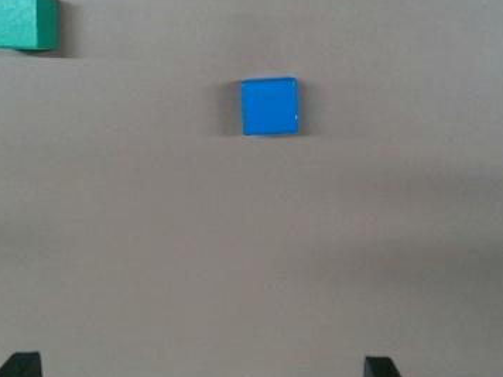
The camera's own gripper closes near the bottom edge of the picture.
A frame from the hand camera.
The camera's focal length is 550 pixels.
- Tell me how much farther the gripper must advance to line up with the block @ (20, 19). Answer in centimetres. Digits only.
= 34.0
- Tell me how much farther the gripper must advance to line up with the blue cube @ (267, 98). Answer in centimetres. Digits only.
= 34.0
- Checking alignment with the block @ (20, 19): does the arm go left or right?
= left
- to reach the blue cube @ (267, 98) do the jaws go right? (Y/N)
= Y
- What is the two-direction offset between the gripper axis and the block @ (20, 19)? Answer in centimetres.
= left by 18.5, up by 15.6
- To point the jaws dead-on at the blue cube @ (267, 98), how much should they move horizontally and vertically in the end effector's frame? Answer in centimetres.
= right by 3.4, up by 8.6
